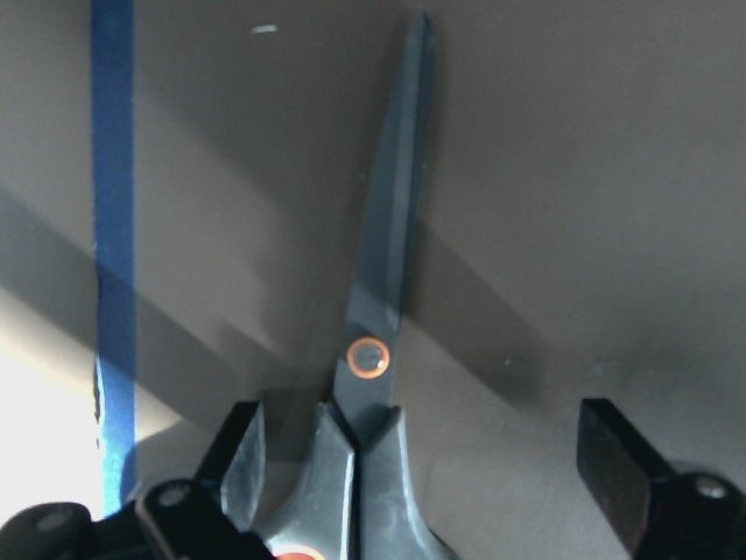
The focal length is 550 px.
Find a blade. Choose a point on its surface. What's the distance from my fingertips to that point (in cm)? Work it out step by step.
Where the fingertips would meet: at (421, 411), depth: about 15.9 cm
Blade: at (377, 294), depth: about 13.6 cm
Ahead = object depth - fingertip depth = 13.6 - 15.9 = -2.3 cm
Right of the fingertips: about -1.3 cm
Down from the fingertips: about -3.5 cm
Total distance = sqrt(ahead^2 + right^2 + down^2) = sqrt((-2.3)^2 + (-1.3)^2 + (-3.5)^2) = 4.4 cm
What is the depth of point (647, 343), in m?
0.145
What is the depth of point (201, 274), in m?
0.140
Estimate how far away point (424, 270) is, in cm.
14.0
